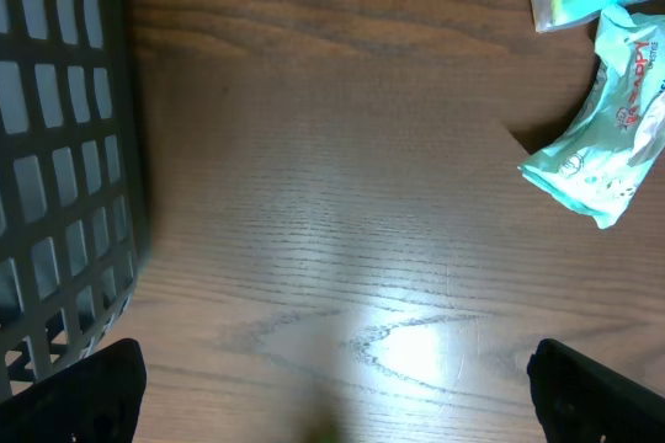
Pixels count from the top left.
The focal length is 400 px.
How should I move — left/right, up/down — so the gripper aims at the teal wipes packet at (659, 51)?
right 6.4 inches, up 2.4 inches

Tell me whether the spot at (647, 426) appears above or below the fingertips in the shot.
below

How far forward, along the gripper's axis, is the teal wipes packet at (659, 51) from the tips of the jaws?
approximately 5.7 inches

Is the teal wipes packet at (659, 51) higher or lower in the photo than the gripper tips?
higher

